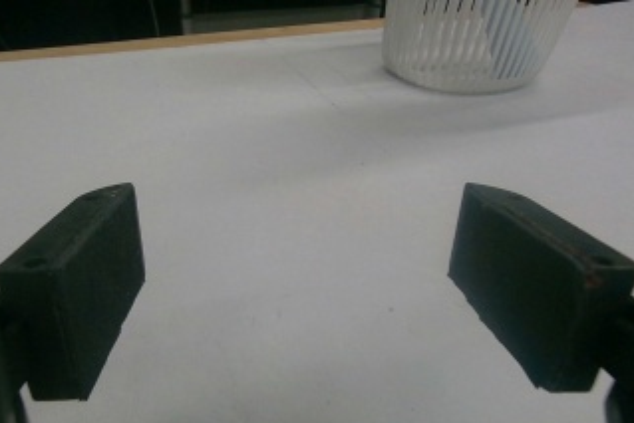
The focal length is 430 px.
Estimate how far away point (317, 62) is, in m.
0.357
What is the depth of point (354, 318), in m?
0.158
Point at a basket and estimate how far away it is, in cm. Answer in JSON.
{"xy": [477, 46], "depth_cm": 28.8}
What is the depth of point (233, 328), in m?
0.153
